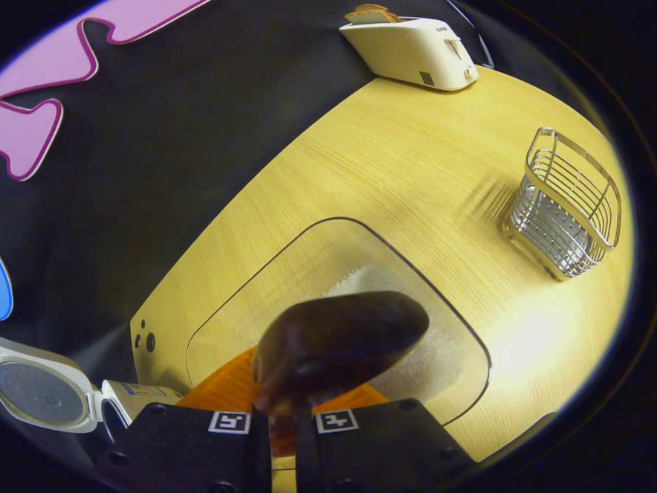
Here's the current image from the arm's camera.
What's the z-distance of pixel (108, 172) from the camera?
18.9 centimeters
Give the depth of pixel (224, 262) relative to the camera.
37.1 centimeters
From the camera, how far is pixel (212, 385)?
8.0 centimeters
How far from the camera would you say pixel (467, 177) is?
24.4 centimeters
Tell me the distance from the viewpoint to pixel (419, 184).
27.2 centimeters
